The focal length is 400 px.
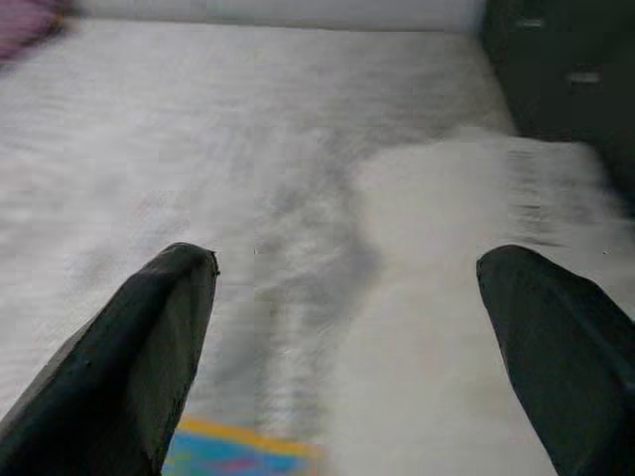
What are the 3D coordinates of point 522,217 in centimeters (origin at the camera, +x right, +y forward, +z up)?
(19.6, 38.5, 1.7)

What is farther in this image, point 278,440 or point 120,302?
point 278,440

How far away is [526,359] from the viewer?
0.279 feet

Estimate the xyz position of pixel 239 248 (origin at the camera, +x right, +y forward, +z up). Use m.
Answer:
(-0.114, 0.609, -0.020)

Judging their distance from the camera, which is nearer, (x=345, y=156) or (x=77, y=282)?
(x=77, y=282)

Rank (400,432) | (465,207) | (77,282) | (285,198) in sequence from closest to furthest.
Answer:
1. (400,432)
2. (465,207)
3. (77,282)
4. (285,198)

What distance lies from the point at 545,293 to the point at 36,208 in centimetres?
79.4

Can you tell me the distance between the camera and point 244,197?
689 mm

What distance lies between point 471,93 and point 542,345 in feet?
3.16

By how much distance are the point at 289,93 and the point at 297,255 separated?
49.5 cm

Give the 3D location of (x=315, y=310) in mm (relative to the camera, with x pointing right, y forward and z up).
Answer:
(-1, 536, -100)

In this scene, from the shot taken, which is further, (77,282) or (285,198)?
(285,198)

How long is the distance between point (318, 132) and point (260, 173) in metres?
0.17

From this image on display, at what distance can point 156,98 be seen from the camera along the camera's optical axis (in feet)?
3.08

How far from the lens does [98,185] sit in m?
0.72

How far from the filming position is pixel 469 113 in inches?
34.27

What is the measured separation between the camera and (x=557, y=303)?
0.242 ft

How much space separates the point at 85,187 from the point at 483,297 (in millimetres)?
766

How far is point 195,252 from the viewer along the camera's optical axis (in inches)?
3.69

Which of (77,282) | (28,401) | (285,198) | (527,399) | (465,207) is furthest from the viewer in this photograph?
(285,198)

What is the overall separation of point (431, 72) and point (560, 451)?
104.6 cm

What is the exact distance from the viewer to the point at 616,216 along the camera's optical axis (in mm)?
413

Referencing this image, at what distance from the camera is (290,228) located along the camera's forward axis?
637mm
